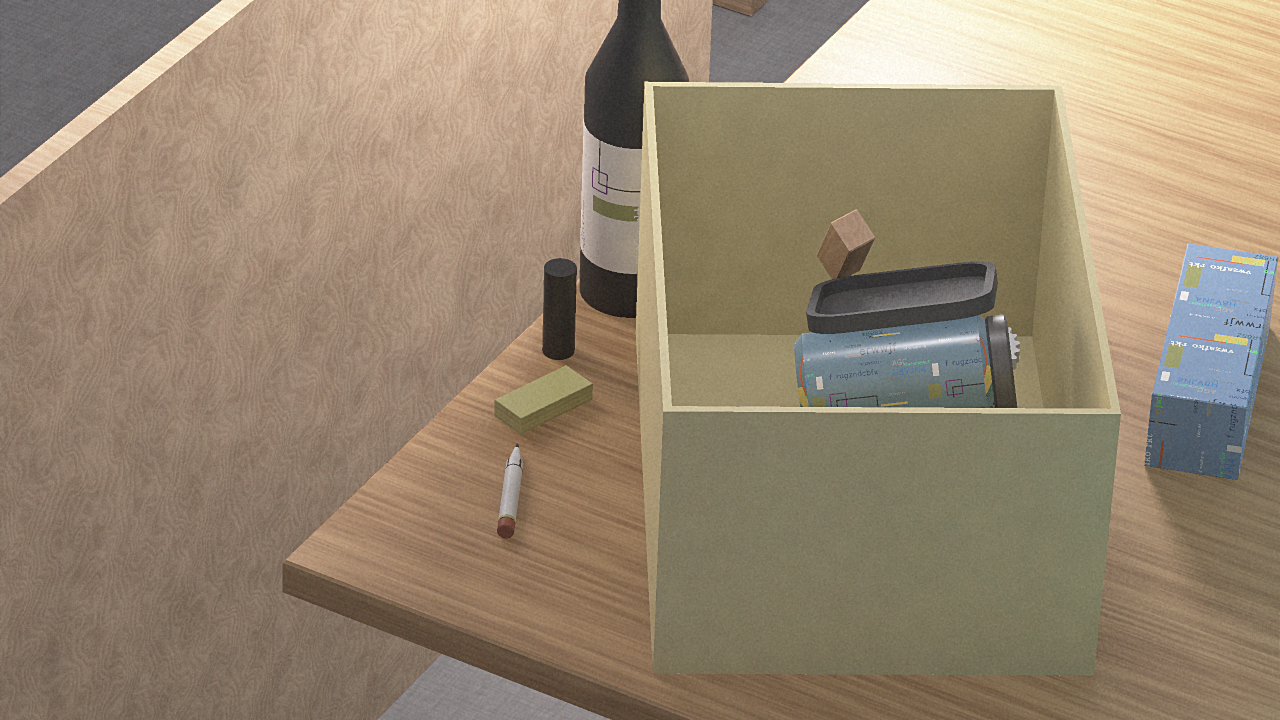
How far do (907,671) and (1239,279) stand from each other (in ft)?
1.543

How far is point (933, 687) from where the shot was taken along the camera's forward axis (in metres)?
3.462

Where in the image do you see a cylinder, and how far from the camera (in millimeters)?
(559, 309), 3732 millimeters

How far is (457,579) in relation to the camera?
3543 mm

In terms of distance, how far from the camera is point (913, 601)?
11.271 ft

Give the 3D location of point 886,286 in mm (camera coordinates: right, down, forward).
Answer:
(172, -51, 3575)

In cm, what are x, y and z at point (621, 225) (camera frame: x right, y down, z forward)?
(-1.4, -9.9, 375.8)

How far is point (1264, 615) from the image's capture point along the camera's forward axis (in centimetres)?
353.6

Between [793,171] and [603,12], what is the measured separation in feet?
2.671

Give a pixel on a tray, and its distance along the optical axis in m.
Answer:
(902, 297), 3.532 m

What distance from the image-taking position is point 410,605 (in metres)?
3.518

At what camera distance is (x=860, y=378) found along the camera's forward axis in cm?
344.5

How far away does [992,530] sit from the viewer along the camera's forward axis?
11.163ft

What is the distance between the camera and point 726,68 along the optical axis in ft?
17.815

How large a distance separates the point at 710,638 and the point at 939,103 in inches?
18.34

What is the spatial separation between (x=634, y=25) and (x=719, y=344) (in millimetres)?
255

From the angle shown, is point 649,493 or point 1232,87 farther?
point 1232,87

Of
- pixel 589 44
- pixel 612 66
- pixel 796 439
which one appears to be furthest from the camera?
pixel 589 44

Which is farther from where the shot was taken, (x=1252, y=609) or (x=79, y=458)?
(x=79, y=458)
